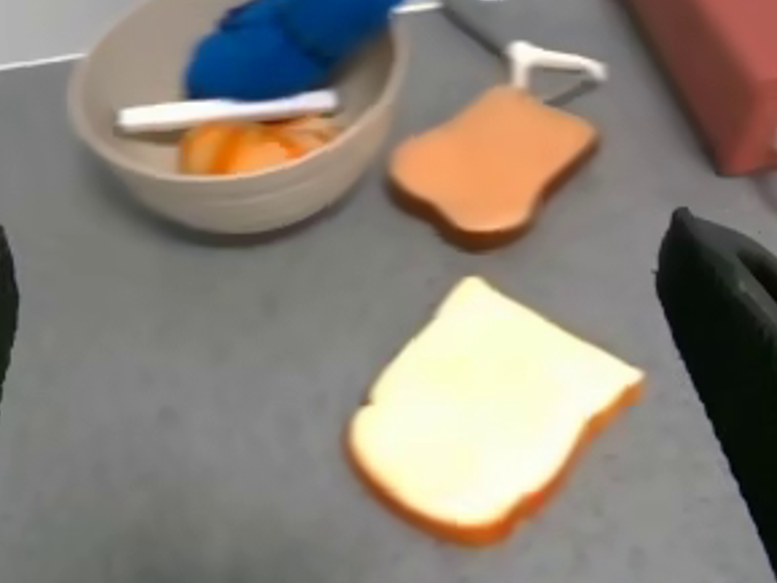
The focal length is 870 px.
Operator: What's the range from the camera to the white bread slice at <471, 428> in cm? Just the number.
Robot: 43.1
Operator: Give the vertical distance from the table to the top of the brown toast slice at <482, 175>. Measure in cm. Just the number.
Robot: 2.6
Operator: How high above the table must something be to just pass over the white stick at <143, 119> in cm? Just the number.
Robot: 6.2
